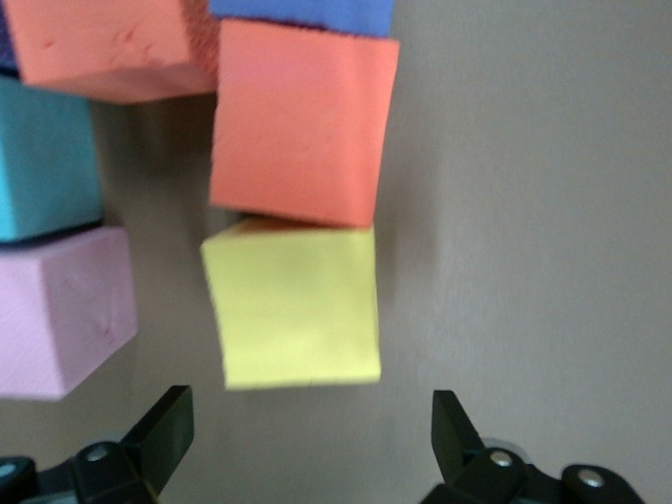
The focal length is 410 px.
In the camera's view, should the gripper head right or left to get from the orange block located at (307, 93) to the purple block located at (66, 289)?
left
Treating the picture as a map oriented with north at the top, which is further south: the orange block located at (307, 93) or the purple block located at (66, 289)?
the purple block
To fix the centring error on the purple block located at (66, 289), should the camera be rotated right or left?
left
